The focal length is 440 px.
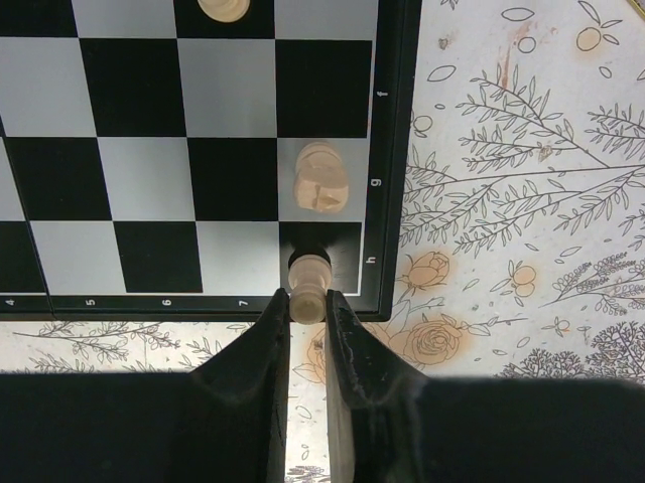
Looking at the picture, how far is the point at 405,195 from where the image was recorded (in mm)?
180

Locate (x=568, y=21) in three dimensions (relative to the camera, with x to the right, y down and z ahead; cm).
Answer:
(8.8, -7.9, 15.7)

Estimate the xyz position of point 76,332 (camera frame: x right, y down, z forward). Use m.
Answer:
(-0.116, 0.043, 0.200)

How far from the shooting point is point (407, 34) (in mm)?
142

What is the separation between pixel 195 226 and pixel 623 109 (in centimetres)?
17.1

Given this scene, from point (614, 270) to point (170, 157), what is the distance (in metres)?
0.196

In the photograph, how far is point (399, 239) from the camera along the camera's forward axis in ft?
0.562

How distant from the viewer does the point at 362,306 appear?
182 mm

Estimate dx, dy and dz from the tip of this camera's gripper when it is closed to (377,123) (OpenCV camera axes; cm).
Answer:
(2.3, -6.1, 0.3)

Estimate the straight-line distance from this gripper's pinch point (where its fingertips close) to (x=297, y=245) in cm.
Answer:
2.8

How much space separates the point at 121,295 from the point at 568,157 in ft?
0.623

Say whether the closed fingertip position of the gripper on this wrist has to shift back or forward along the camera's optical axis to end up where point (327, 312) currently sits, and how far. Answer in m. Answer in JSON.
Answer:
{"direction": "back", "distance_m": 0.024}

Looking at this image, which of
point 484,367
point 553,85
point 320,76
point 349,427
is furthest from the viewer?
point 484,367

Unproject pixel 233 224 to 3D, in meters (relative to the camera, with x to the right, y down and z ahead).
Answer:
(-0.034, -0.006, 0.165)

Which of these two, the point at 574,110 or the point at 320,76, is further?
the point at 574,110

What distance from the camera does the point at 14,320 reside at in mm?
180

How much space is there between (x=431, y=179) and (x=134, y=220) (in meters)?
0.118

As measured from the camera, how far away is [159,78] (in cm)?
14.3

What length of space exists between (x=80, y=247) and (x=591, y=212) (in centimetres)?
21.0

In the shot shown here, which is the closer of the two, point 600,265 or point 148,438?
point 148,438

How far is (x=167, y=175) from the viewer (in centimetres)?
15.7

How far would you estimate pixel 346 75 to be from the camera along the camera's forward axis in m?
0.146

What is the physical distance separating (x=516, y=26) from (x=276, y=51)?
8.7 centimetres

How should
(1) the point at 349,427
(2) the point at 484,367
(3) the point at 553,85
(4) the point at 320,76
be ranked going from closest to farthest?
(1) the point at 349,427
(4) the point at 320,76
(3) the point at 553,85
(2) the point at 484,367

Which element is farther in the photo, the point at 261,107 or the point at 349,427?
the point at 261,107

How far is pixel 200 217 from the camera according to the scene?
0.164 m

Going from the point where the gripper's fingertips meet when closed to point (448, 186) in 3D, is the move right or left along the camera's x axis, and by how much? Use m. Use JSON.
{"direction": "right", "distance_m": 0.056}
